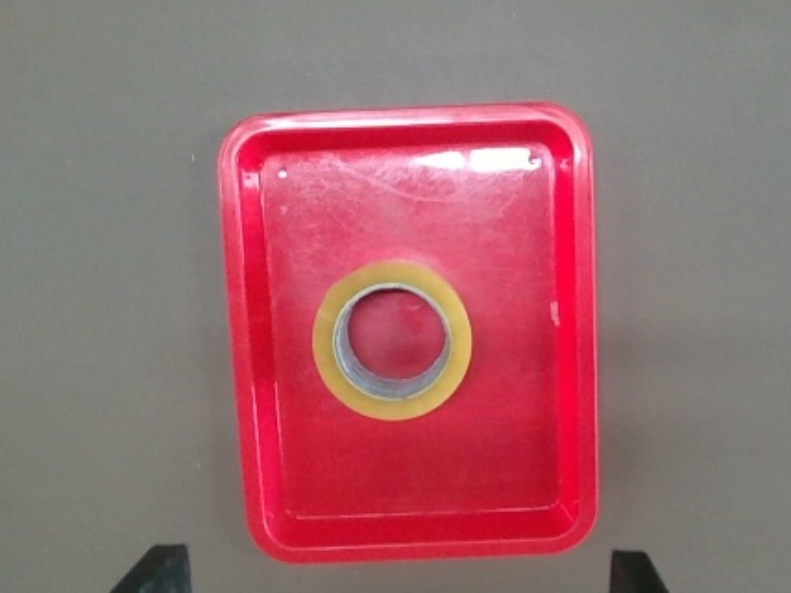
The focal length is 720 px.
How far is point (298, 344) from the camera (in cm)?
55.1
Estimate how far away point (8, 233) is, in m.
0.54
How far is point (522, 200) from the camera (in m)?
0.54
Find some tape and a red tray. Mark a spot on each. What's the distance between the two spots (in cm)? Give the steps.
Tape: pixel (381, 398), depth ≈ 50.7 cm
Red tray: pixel (409, 248), depth ≈ 54.3 cm
Difference in the image plane ≈ 11.0 cm
Depth difference = 54.3 - 50.7 = 3.6 cm
Distance = √(difference in the image plane² + depth difference²) = √(11.0² + 3.6²) = 11.6 cm
